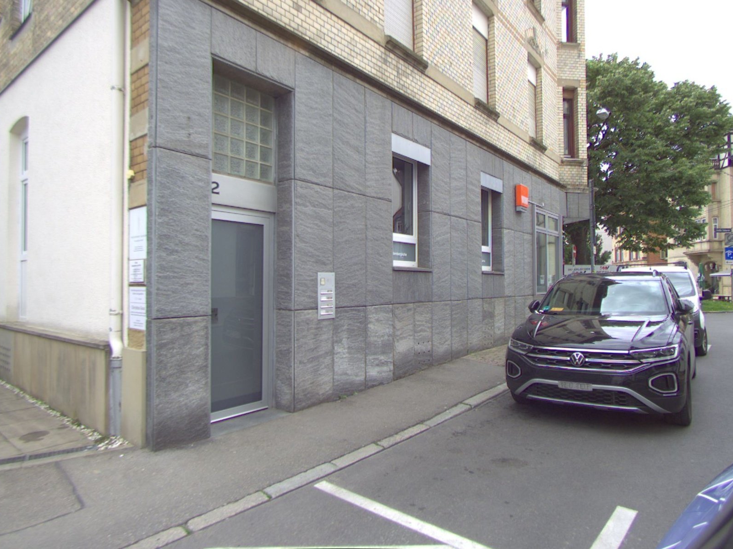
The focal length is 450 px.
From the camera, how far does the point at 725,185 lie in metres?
40.2

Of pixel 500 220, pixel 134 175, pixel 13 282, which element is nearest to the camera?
pixel 134 175

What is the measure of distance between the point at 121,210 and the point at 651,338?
207 inches

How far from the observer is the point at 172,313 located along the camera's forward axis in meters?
3.92

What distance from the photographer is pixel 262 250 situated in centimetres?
519

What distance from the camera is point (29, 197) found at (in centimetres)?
597

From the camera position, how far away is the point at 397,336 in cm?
661

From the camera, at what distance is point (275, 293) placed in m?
5.26

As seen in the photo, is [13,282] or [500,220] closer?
[13,282]

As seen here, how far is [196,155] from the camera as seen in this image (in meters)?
4.13

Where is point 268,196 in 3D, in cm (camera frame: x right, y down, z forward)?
(-113, -87, 519)

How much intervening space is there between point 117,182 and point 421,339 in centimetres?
473

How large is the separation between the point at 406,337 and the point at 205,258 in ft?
10.8

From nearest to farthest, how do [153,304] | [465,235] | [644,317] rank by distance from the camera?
[153,304], [644,317], [465,235]

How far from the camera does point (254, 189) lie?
5027 millimetres

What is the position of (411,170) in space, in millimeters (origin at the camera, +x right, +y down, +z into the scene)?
(758, -1682, 7678)

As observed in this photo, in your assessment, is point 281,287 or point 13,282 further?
point 13,282

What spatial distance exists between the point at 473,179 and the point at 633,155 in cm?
1569

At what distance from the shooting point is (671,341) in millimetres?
4547

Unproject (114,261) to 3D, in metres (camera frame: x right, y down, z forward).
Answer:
(-2.34, -0.11, 4.13)

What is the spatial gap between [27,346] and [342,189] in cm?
439

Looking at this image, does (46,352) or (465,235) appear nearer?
(46,352)

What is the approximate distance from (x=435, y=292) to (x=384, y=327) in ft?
4.86
